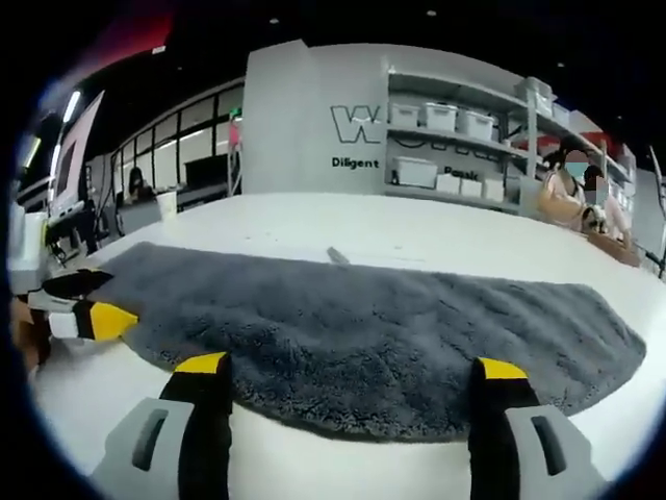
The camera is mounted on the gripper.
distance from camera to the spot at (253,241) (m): 0.32
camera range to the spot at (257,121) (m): 2.15
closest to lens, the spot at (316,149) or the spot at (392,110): spot at (392,110)
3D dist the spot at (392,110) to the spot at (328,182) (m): 1.13
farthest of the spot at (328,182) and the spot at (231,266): spot at (328,182)
